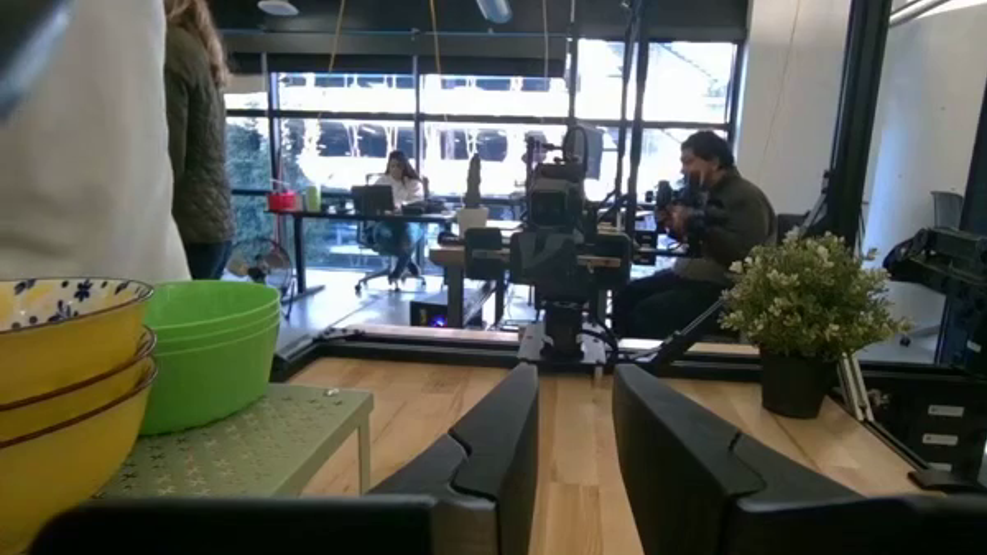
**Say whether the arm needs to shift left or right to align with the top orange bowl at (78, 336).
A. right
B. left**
B

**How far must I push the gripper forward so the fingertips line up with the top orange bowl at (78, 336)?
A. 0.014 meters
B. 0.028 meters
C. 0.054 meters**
C

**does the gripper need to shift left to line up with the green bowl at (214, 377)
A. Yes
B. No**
A

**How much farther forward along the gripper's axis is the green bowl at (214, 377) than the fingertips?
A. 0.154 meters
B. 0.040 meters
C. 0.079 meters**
A

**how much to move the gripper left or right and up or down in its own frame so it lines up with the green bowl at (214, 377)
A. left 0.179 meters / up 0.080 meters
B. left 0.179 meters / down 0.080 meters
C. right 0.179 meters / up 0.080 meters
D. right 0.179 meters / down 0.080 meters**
B

